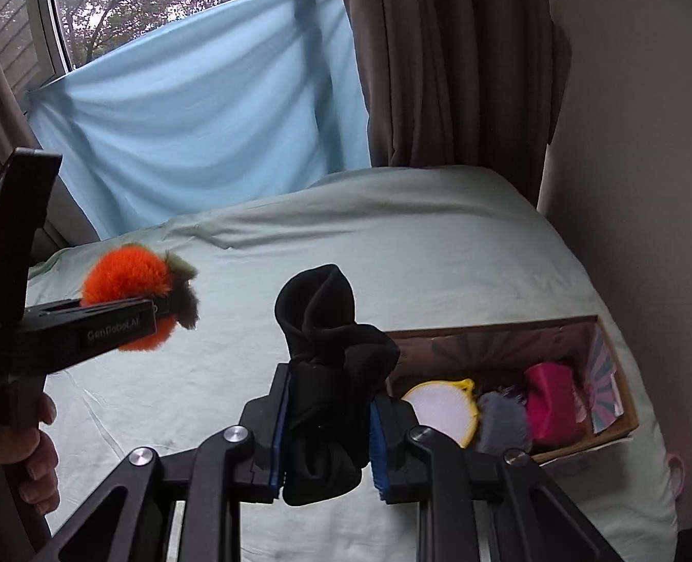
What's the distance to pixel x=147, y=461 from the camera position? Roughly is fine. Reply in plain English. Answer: The distance from the camera to pixel x=147, y=461 comes out to 6 cm.
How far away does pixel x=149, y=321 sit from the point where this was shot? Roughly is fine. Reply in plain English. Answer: The depth of pixel x=149, y=321 is 15 cm.
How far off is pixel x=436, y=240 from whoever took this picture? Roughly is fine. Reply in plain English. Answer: In this image, the depth of pixel x=436, y=240 is roughly 61 cm.
